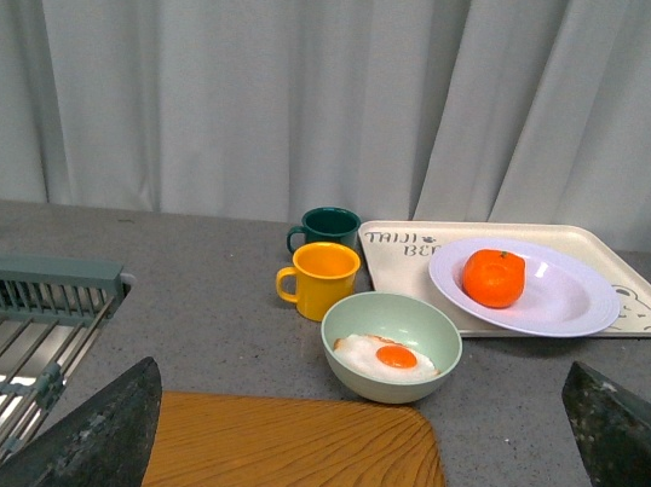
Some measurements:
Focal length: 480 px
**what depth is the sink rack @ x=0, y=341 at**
60.6 centimetres

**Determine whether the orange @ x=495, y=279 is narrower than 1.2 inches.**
No

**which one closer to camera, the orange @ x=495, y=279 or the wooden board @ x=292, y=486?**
The wooden board

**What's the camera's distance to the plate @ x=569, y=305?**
60.6 centimetres

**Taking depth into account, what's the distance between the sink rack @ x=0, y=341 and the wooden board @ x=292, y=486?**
45.5 centimetres

